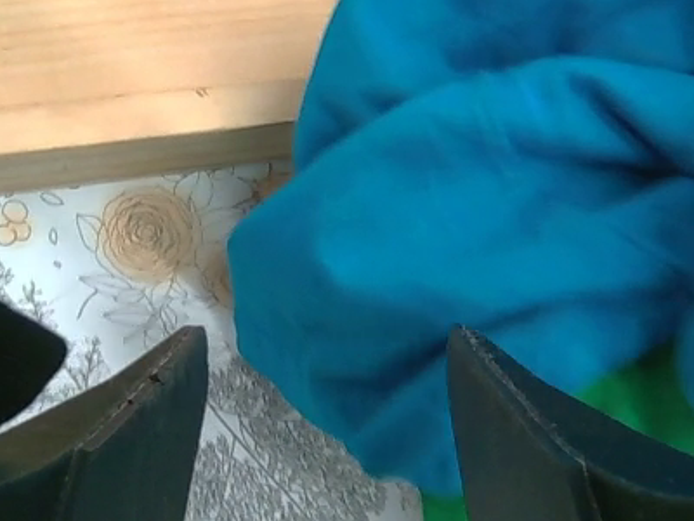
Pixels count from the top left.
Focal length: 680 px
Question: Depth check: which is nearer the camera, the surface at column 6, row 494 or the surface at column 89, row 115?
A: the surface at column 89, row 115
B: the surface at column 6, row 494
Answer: B

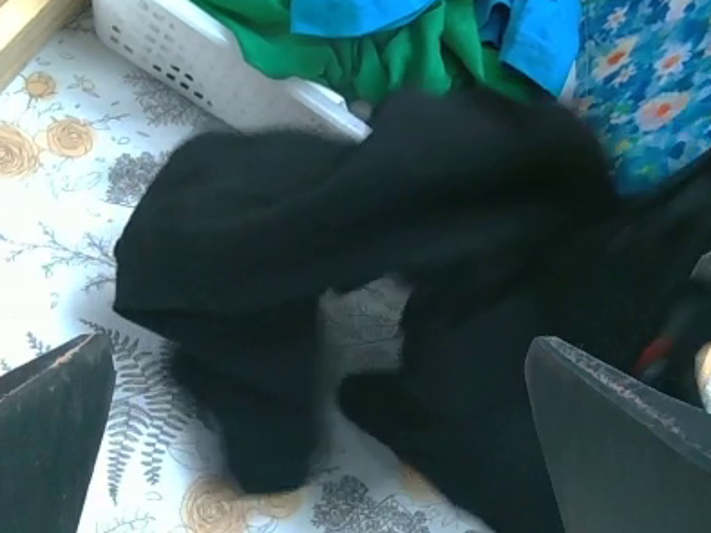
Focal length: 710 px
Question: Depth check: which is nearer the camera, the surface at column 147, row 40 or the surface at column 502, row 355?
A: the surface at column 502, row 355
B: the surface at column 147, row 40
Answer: A

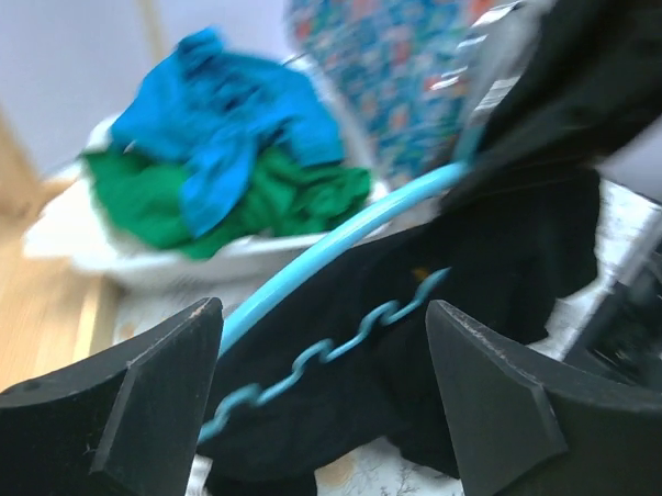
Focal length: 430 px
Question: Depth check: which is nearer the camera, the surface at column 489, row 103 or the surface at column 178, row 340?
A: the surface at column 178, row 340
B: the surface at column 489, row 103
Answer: A

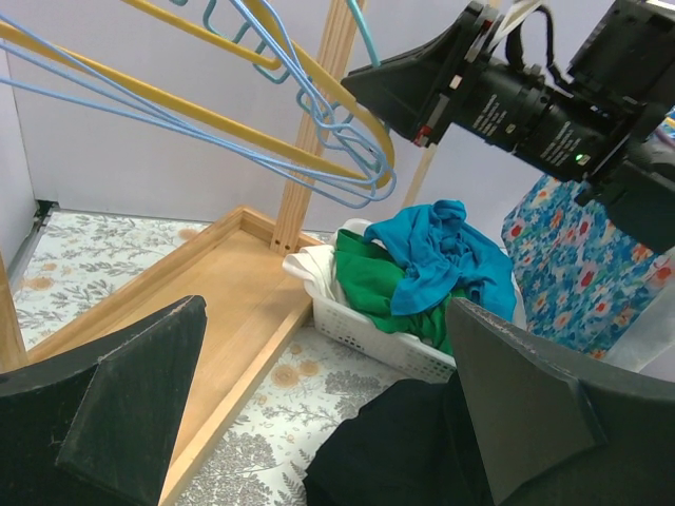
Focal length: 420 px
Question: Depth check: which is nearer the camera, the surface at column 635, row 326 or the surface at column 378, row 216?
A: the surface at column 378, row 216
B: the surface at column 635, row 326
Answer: B

